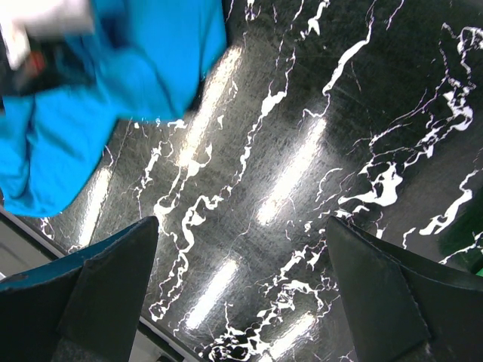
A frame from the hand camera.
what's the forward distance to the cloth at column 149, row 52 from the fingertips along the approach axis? 19.5 cm
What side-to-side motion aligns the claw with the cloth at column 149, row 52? left 8.8 cm
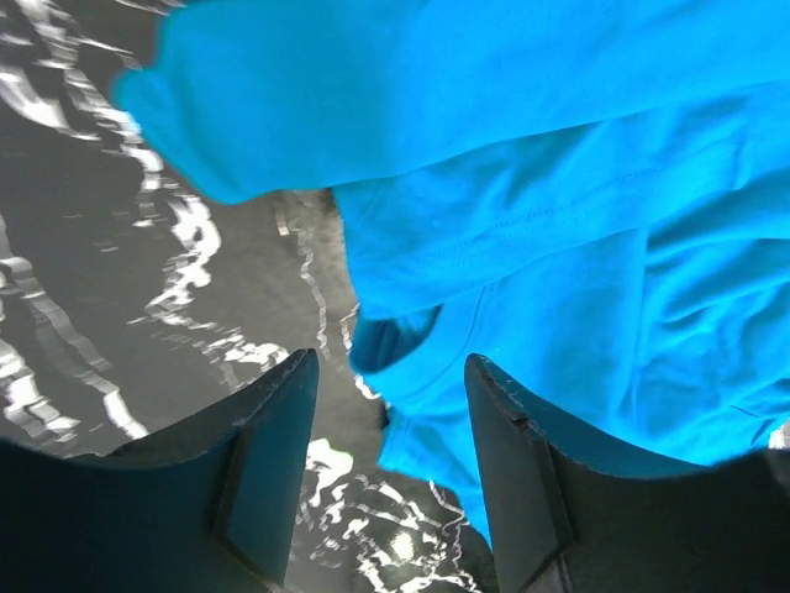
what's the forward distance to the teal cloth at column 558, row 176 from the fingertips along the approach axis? 7.7 cm
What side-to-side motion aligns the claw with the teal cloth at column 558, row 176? right 6.5 cm
